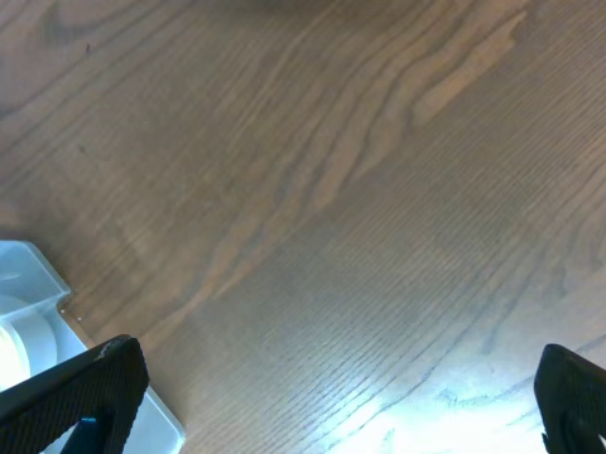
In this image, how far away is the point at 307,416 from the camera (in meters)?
0.350

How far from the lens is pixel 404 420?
0.336m

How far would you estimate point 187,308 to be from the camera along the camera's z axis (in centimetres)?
36.2

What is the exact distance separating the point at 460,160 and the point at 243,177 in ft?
0.581

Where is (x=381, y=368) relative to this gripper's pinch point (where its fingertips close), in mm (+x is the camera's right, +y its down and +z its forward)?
(59, 84, 242)

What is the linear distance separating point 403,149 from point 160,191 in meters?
0.207

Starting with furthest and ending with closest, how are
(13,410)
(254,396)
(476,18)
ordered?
(254,396) > (476,18) > (13,410)

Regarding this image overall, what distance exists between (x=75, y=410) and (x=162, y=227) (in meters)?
0.295

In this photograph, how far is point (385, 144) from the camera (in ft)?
1.068

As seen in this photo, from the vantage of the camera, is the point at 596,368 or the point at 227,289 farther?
the point at 227,289

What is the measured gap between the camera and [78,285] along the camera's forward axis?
0.377 metres

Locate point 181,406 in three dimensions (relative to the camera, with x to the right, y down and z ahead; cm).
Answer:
(-10.6, 15.8, 36.8)

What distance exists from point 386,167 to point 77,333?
1.012 feet

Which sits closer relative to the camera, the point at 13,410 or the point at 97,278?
the point at 13,410

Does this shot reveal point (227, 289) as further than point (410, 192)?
Yes

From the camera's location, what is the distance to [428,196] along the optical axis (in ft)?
1.057

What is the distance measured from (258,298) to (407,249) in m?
0.131

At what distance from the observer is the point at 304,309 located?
344mm

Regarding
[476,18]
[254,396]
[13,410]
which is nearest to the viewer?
[13,410]

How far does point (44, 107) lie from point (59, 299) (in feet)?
0.552

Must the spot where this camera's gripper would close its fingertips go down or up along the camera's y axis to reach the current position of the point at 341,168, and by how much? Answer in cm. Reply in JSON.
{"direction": "up", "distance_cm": 8.2}

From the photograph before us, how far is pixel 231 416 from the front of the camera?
14.21 inches

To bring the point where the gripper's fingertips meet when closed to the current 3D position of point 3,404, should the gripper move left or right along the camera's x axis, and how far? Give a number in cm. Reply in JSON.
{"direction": "left", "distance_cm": 5.7}

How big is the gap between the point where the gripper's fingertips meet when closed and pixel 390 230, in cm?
24.5

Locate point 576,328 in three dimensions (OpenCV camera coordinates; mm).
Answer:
(218, 81, 309)

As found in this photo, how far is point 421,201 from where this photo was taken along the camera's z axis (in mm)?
323

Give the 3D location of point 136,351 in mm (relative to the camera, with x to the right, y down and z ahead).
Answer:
(-39, 29, 100)
